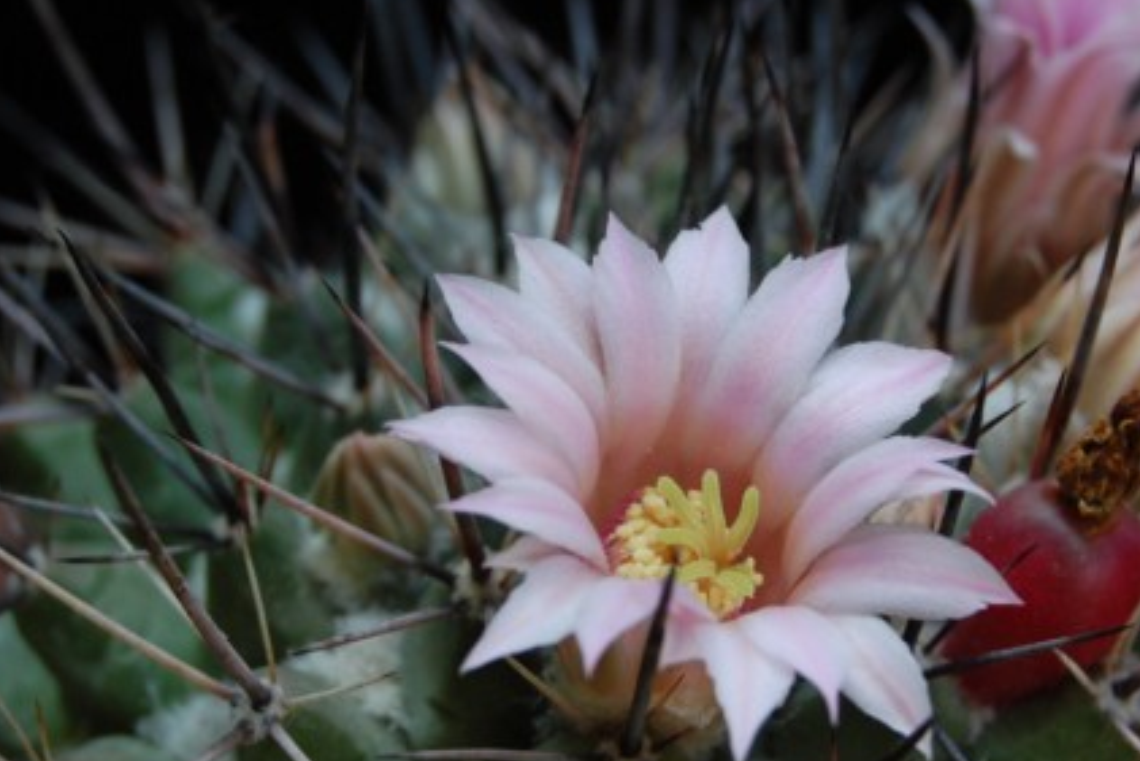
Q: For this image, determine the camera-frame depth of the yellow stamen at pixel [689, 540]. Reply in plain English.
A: 16 centimeters, roughly.
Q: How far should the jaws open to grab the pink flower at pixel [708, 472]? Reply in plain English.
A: Close to 3 centimeters.
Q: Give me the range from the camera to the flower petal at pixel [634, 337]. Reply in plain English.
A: 16 centimeters, roughly.
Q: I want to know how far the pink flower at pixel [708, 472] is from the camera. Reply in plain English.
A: The camera is 16 centimeters from the pink flower at pixel [708, 472].
